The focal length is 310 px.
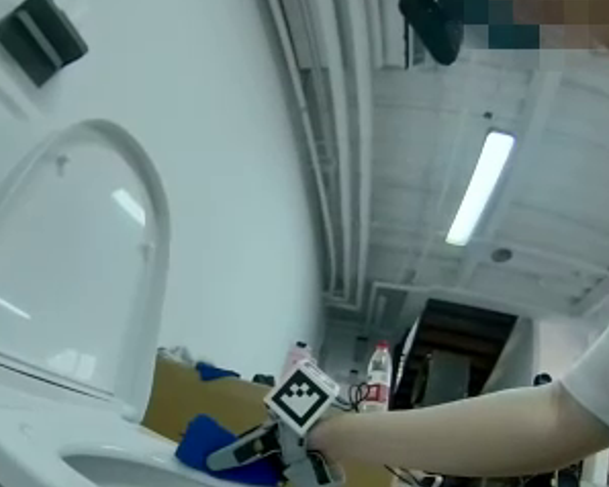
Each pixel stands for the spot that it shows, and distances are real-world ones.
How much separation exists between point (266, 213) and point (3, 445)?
70.56 inches

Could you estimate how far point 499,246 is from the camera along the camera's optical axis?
2933 mm

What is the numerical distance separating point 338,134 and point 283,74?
53.7cm

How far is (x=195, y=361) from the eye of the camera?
1159mm

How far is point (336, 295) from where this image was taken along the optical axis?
163.81 inches

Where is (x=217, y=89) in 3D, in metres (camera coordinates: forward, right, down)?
(1.260, -0.319, -0.647)

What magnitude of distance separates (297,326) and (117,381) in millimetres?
2451

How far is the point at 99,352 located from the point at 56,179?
0.309 metres

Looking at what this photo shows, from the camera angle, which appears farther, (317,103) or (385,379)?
(317,103)

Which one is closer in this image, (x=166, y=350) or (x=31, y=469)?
(x=31, y=469)

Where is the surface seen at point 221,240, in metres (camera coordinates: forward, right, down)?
(1.343, -0.353, -0.023)

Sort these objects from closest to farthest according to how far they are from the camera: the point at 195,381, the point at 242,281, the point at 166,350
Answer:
the point at 195,381 → the point at 166,350 → the point at 242,281

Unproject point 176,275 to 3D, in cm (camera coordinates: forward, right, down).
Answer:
(102.1, -43.8, 9.5)

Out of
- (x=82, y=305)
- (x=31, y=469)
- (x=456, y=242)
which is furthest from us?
(x=456, y=242)

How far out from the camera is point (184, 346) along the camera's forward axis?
3.299 ft

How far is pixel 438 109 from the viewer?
2350mm

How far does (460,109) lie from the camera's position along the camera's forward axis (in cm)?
229.5

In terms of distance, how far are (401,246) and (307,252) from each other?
48.48 inches

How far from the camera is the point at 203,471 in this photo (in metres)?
0.319

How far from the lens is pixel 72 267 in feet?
1.376

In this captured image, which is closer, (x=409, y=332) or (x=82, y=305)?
(x=82, y=305)

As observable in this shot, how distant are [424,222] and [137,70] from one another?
9.553 ft

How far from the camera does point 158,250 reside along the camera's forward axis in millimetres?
633
